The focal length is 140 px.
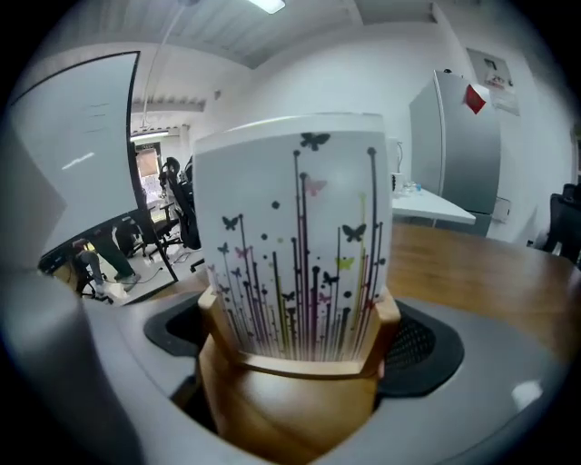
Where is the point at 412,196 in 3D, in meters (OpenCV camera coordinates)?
(0.492, -0.135, 0.443)

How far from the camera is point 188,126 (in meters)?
2.911

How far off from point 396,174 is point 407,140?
1018 mm

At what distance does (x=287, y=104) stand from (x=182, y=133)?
11.975 feet

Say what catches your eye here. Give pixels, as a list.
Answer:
- wooden card holder [292, 365]

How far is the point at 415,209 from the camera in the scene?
1.002 ft

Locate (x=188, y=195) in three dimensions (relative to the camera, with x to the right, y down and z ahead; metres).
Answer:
(-0.888, -0.294, 1.004)

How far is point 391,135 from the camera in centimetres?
95.1

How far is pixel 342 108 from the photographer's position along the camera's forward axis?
1090mm

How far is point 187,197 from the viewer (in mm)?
998

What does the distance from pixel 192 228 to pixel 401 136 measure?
6.700 feet

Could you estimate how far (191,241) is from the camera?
1.084 metres

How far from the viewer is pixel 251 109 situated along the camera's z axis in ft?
5.489

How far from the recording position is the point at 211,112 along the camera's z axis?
219.3 centimetres
